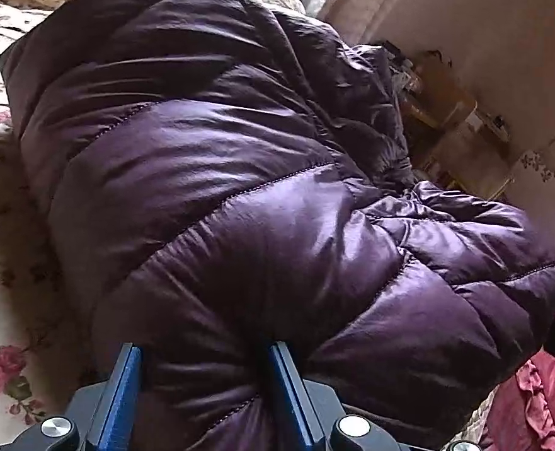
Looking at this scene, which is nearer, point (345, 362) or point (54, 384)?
point (345, 362)

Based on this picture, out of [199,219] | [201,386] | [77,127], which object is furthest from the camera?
[77,127]

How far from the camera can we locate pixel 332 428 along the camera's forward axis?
7.8 centimetres

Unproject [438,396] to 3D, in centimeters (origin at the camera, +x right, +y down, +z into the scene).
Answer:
(5.5, 5.4, 11.2)

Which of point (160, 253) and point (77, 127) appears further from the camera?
point (77, 127)

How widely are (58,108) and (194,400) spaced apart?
14.6cm

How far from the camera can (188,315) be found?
11.3cm

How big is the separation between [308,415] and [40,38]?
0.760ft

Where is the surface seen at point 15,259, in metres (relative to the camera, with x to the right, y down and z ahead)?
(-0.140, 0.016, 0.175)

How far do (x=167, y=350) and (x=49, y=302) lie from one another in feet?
0.340

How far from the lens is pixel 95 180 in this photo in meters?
0.136

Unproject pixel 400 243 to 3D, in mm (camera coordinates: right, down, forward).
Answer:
(49, 6, 149)

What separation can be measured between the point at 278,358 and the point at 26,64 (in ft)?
0.698

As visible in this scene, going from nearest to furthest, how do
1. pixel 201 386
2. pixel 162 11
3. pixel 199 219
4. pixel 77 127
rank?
pixel 201 386, pixel 199 219, pixel 77 127, pixel 162 11

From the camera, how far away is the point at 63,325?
16.9 centimetres

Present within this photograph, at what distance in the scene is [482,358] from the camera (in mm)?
117

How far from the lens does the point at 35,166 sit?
0.536ft

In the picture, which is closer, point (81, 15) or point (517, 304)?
point (517, 304)

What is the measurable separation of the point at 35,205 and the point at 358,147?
0.195 m

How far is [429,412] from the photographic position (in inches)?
4.37

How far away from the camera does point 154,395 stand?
10.6 centimetres

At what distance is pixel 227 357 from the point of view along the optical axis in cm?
11.2

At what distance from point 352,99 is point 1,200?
0.215 m
